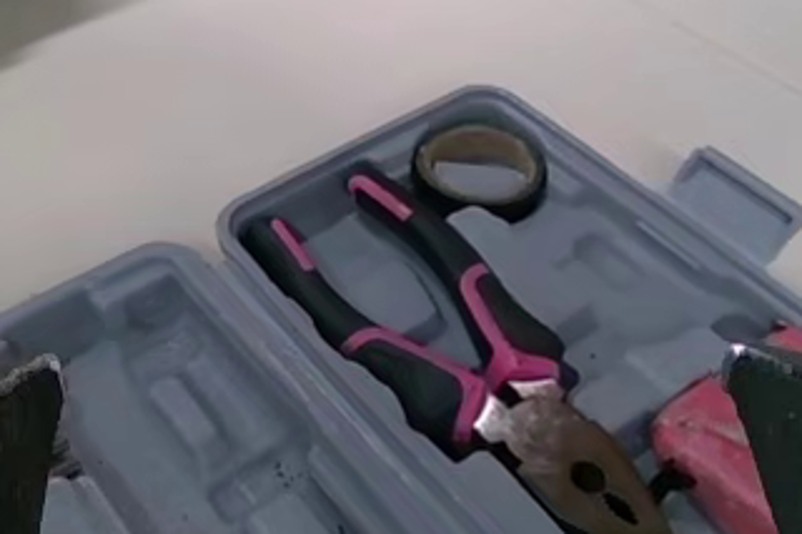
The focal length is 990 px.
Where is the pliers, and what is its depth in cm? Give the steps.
Position in the image: (507, 407)
Endpoints: (454, 459), (562, 350)
Size in the image = sqrt((562 - 454)^2 + (459 - 350)^2) = 153 px
True size ≈ 4.3 cm
Distance = focal length * true size / size in the image = 990 * 4.3 / 153 = 27.8 cm
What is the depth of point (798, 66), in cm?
38.4
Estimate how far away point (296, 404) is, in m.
0.271
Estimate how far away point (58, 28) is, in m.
0.425
